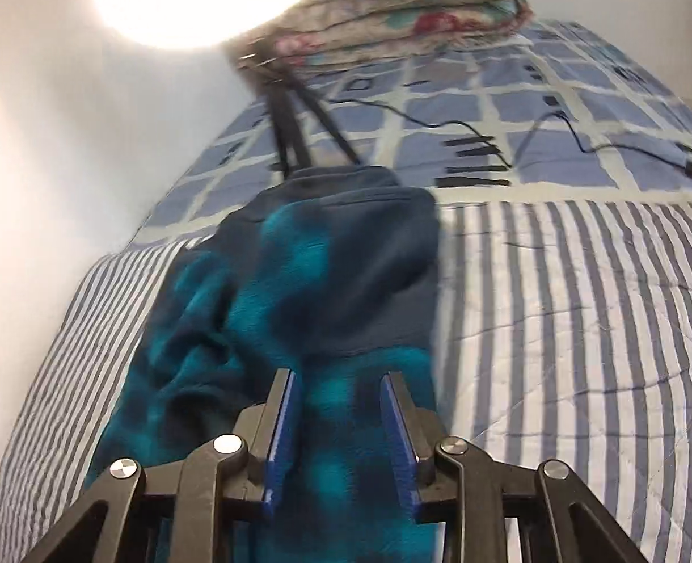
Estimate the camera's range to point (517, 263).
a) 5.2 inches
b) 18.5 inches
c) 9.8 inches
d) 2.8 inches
c)

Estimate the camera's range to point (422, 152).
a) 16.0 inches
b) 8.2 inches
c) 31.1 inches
a)

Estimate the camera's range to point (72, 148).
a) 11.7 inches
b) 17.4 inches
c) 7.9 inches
b)

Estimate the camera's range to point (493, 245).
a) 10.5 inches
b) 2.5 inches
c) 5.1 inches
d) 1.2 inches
a)

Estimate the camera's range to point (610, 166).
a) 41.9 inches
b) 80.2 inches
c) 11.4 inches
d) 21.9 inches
c)

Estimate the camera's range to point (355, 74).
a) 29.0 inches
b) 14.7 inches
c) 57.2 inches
a)

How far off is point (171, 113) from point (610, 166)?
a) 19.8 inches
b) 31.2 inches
b)

